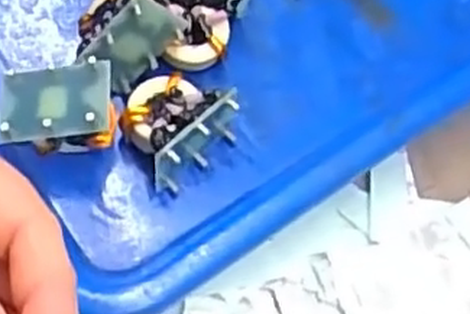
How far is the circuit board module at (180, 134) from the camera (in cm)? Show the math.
Opposite edges: (174, 73), (174, 195)
True span: about 4.4 cm
Apparent span = 195 - 73 = 122 px
Focal length: about 850 px
Distance = focal length * true span / apparent span = 850 * 4.4 / 122 = 30.7 cm
